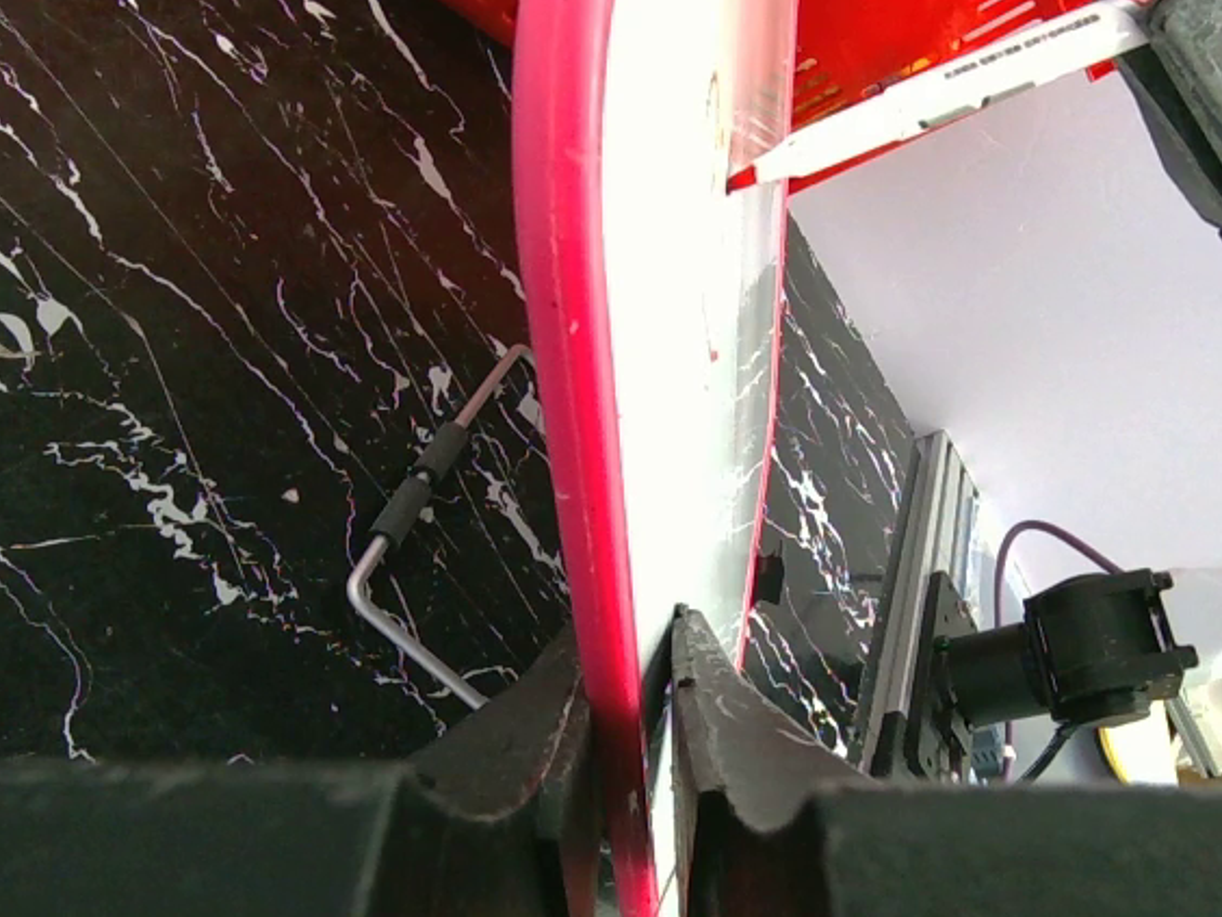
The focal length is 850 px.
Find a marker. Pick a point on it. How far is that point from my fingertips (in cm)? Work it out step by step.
Where the fingertips would meet: pixel (633, 631), depth ≈ 14.9 cm
Marker: pixel (1082, 37), depth ≈ 15.6 cm
Forward = object depth − fingertip depth = 15.6 − 14.9 = 0.7 cm
Right of the fingertips ≈ 8.3 cm
Down from the fingertips ≈ -10.9 cm
Total distance = √(forward² + right² + down²) = √(0.7² + 8.3² + (-10.9)²) = 13.7 cm
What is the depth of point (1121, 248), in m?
0.670
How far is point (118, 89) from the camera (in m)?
0.247
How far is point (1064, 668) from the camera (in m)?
0.513
